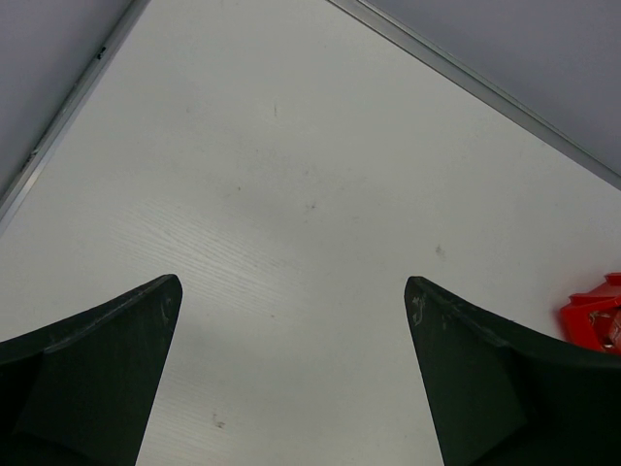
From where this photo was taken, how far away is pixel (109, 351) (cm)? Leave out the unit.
9.7
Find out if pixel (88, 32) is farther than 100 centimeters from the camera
no
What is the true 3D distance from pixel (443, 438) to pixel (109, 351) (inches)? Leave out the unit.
3.8
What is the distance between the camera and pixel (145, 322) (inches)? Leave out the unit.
4.6
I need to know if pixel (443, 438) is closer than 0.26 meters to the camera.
yes
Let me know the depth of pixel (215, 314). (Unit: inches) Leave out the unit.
16.9
